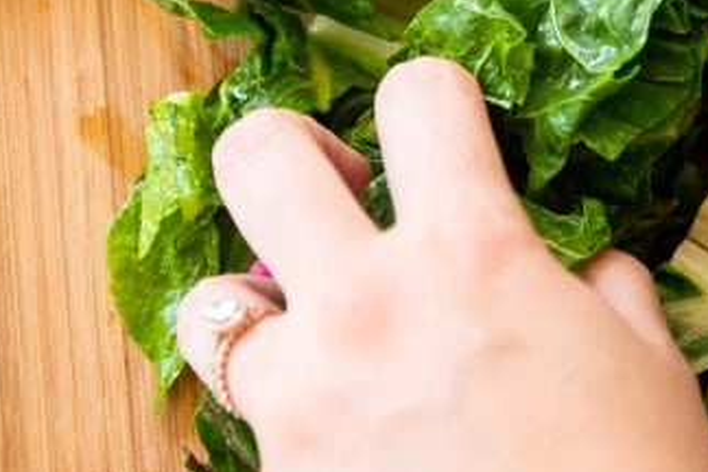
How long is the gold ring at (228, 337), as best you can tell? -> About 2.2 cm.
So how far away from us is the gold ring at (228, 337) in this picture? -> About 50.3 cm.
